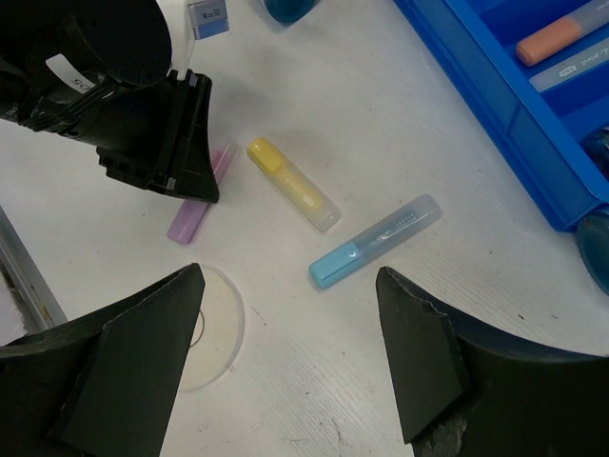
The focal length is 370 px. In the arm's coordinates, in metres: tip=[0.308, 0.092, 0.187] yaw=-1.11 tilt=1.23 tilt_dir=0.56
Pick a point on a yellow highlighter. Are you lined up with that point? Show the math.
Yellow highlighter: pixel (282, 171)
Spot straight below the gripper: (353, 319)
Gap right in the image: about -0.059 m
Gap up in the image: about 0.133 m
Image right, in the arm's axes = (cos(yaw), sin(yaw)) = (cos(-1.11), sin(-1.11)) = (0.445, -0.896)
Image up, in the arm's axes = (-sin(yaw), cos(yaw)) = (0.896, 0.445)
Move = gap right * image right + gap up * image up = -0.059 * (0.445, -0.896) + 0.133 * (0.896, 0.445) = (0.093, 0.112) m
Target = tip + move = (0.308, 0.092) + (0.093, 0.112) = (0.401, 0.204) m
Distance to move = sqrt(0.093^2 + 0.112^2) = 0.146 m
Lined up (within 0.02 m)? 0.146 >= 0.02, so no
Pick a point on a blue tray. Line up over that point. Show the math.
Blue tray: pixel (538, 129)
Spot straight below the gripper: (353, 319)
Gap right in the image: about 0.133 m
Gap up in the image: about 0.105 m
Image right, in the arm's axes = (cos(yaw), sin(yaw)) = (cos(-1.11), sin(-1.11)) = (0.445, -0.896)
Image up, in the arm's axes = (-sin(yaw), cos(yaw)) = (0.896, 0.445)
Move = gap right * image right + gap up * image up = 0.133 * (0.445, -0.896) + 0.105 * (0.896, 0.445) = (0.153, -0.072) m
Target = tip + move = (0.308, 0.092) + (0.153, -0.072) = (0.461, 0.020) m
Distance to move = sqrt(0.153^2 + (-0.072)^2) = 0.169 m
Lined up before moving (within 0.02 m)? 0.169 >= 0.02, so no
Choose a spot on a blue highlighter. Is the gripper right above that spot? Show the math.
Blue highlighter: pixel (415, 216)
Spot straight below the gripper: (353, 319)
Gap right in the image: about 0.055 m
Gap up in the image: about 0.079 m
Image right, in the arm's axes = (cos(yaw), sin(yaw)) = (cos(-1.11), sin(-1.11)) = (0.445, -0.896)
Image up, in the arm's axes = (-sin(yaw), cos(yaw)) = (0.896, 0.445)
Move = gap right * image right + gap up * image up = 0.055 * (0.445, -0.896) + 0.079 * (0.896, 0.445) = (0.095, -0.014) m
Target = tip + move = (0.308, 0.092) + (0.095, -0.014) = (0.403, 0.078) m
Distance to move = sqrt(0.095^2 + (-0.014)^2) = 0.096 m
Lined up (within 0.02 m)? 0.096 >= 0.02, so no
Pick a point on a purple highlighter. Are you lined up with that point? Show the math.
Purple highlighter: pixel (188, 218)
Spot straight below the gripper: (353, 319)
Gap right in the image: about -0.156 m
Gap up in the image: about 0.099 m
Image right, in the arm's axes = (cos(yaw), sin(yaw)) = (cos(-1.11), sin(-1.11)) = (0.445, -0.896)
Image up, in the arm's axes = (-sin(yaw), cos(yaw)) = (0.896, 0.445)
Move = gap right * image right + gap up * image up = -0.156 * (0.445, -0.896) + 0.099 * (0.896, 0.445) = (0.019, 0.184) m
Target = tip + move = (0.308, 0.092) + (0.019, 0.184) = (0.327, 0.276) m
Distance to move = sqrt(0.019^2 + 0.184^2) = 0.185 m
Lined up (within 0.02 m)? 0.185 >= 0.02, so no
